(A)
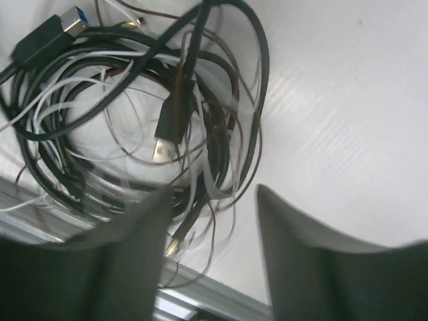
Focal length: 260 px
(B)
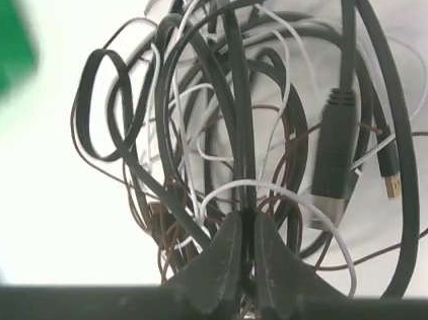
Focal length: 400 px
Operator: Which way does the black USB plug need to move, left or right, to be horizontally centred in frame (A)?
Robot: right
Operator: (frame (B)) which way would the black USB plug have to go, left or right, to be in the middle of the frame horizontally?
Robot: left
